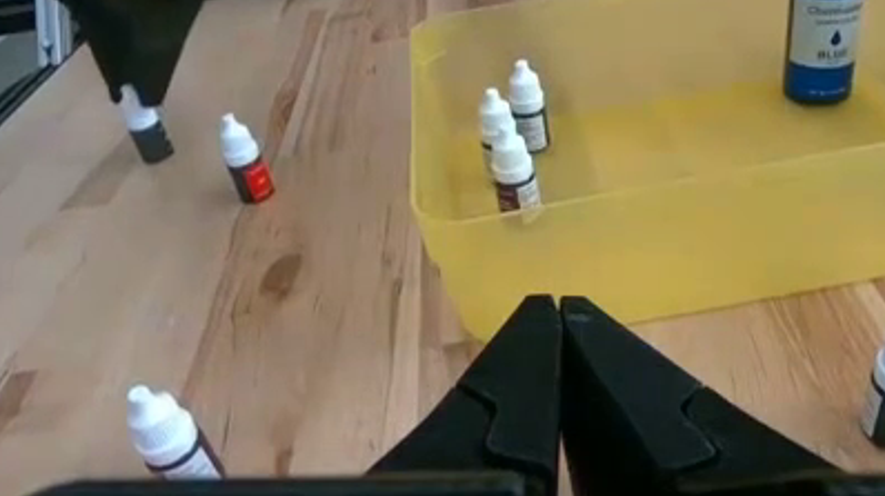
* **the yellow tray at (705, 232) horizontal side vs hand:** right
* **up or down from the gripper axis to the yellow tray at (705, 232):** down
